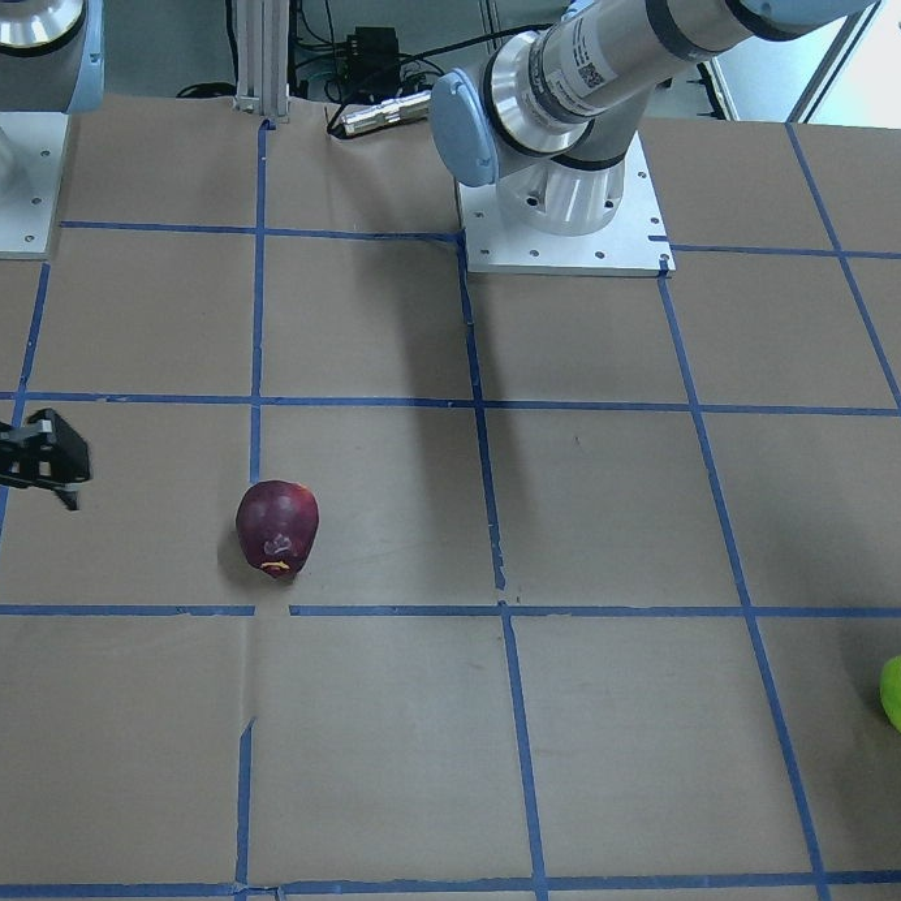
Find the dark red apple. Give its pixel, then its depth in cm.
(275, 520), 82.8 cm
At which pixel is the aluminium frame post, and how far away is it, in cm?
(261, 26), 108.9 cm
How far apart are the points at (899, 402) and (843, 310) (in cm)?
13.9
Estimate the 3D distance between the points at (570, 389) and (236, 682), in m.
0.482
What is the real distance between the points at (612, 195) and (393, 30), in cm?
146.9
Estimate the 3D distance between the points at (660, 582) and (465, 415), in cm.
26.1
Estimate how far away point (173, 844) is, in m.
0.748
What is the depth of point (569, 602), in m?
0.872
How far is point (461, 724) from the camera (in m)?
0.807
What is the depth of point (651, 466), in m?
0.952
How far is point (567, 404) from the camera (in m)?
0.987
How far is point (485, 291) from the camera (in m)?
1.066
